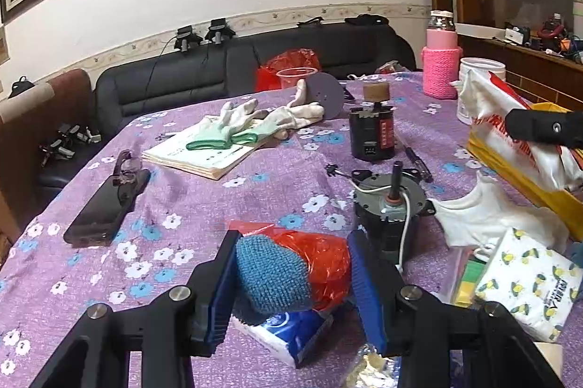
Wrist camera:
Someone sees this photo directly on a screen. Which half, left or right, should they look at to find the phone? Left.
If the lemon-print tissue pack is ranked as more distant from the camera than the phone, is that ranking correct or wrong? Wrong.
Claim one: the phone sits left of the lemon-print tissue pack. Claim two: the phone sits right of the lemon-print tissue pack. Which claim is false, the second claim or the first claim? The second claim.
